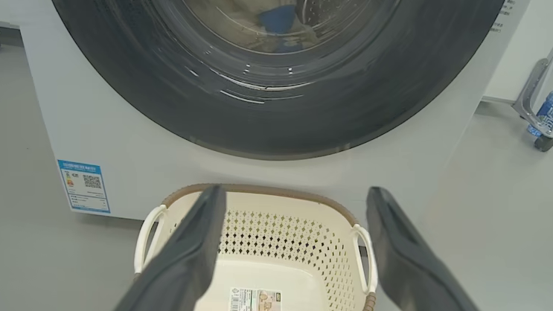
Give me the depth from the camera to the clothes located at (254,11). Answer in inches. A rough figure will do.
around 21 in
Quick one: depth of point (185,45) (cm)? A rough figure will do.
around 45 cm
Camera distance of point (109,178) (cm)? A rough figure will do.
around 58 cm
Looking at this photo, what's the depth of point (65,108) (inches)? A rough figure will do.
around 20 in
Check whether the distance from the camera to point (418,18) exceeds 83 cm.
no
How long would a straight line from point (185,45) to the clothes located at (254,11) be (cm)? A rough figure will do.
around 14 cm
